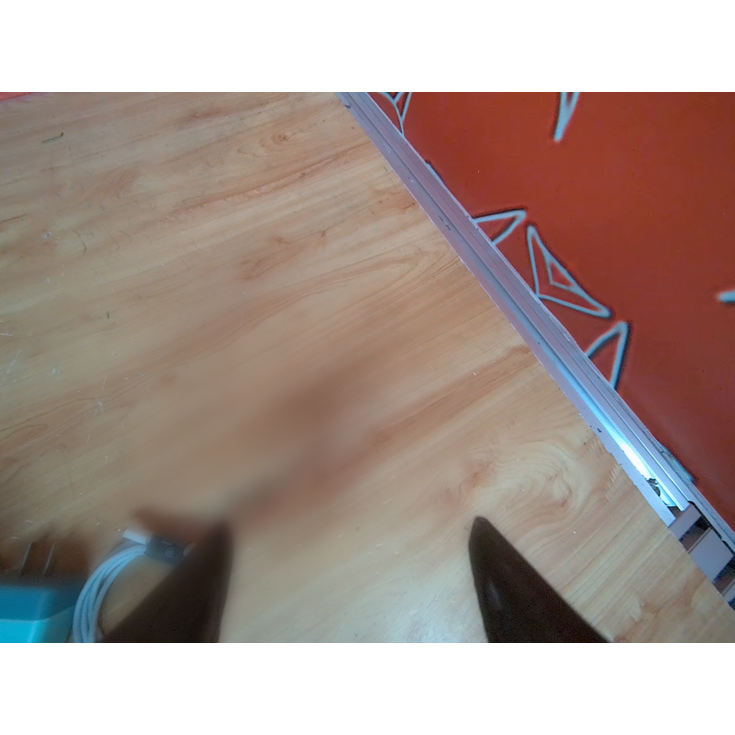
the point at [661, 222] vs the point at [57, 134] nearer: The point at [661, 222].
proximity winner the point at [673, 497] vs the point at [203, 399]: The point at [203, 399].
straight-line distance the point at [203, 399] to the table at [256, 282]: 0.10 m.
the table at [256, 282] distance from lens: 0.26 m.
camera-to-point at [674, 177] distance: 0.21 m.
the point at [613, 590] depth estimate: 0.21 m.
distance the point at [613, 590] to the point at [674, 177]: 0.25 m.
